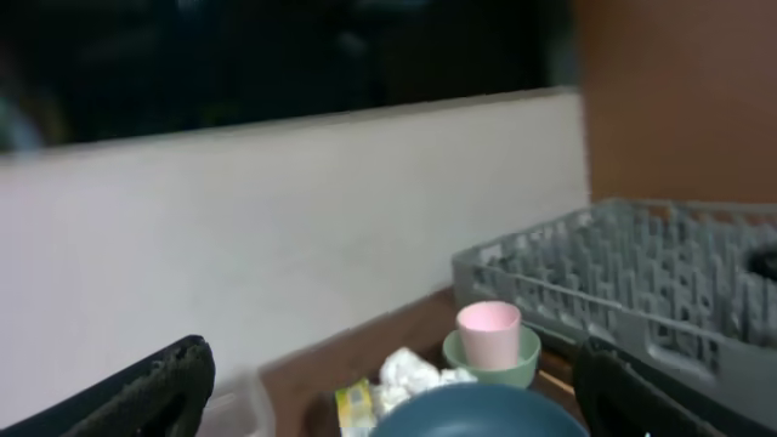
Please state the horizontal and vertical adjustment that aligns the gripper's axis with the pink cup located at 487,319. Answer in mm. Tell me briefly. The gripper should go 124 millimeters right and 268 millimeters down.
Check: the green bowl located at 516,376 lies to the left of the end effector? no
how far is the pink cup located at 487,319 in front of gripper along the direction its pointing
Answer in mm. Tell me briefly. Still 329 millimeters.
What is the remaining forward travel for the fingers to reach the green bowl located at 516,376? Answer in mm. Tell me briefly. Around 257 millimeters forward.
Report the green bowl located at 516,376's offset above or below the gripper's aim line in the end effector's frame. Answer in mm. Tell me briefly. You need 290 millimeters down.
